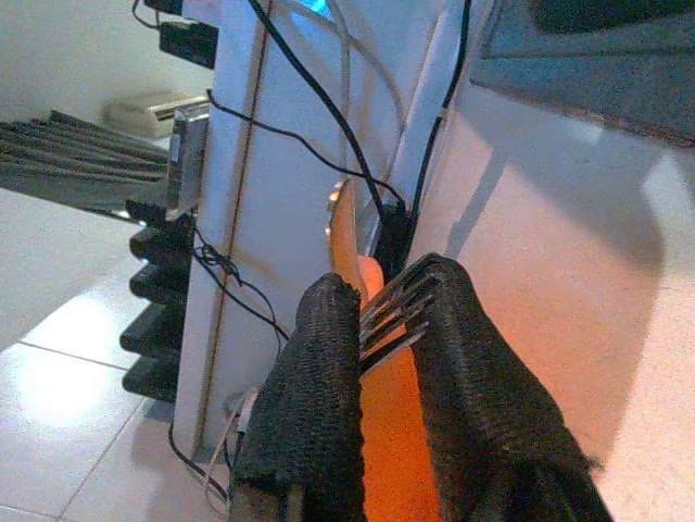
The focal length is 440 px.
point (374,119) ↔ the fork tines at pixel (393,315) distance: 0.39 m
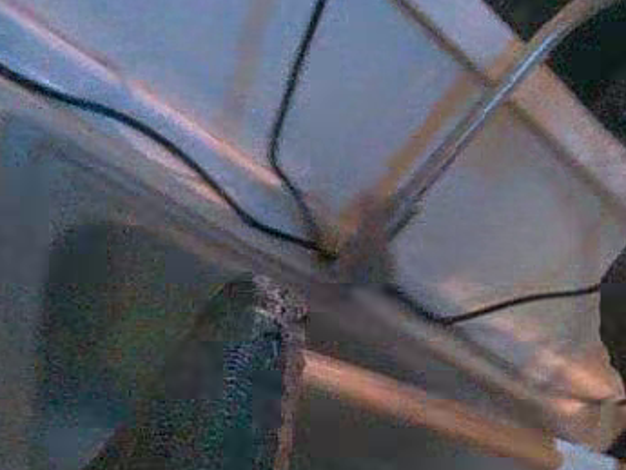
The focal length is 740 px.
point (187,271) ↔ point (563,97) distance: 0.31 m
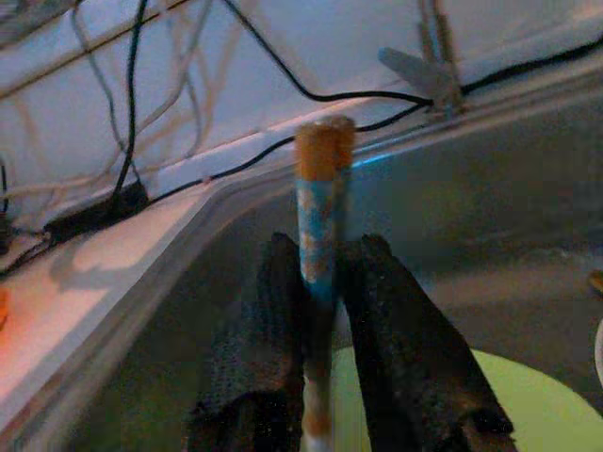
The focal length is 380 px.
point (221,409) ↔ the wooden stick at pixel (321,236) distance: 0.04 m
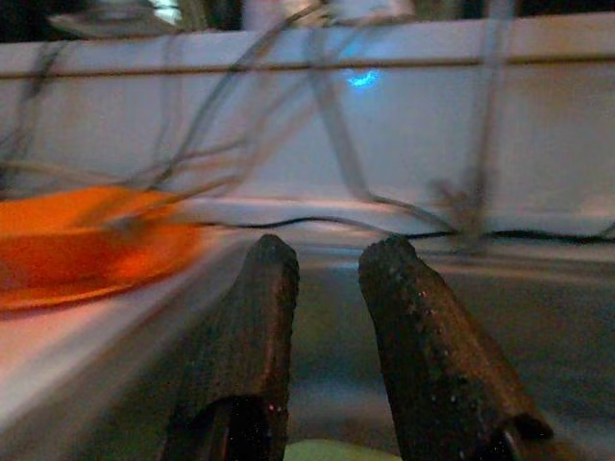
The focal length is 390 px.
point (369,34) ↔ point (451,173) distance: 0.17 m
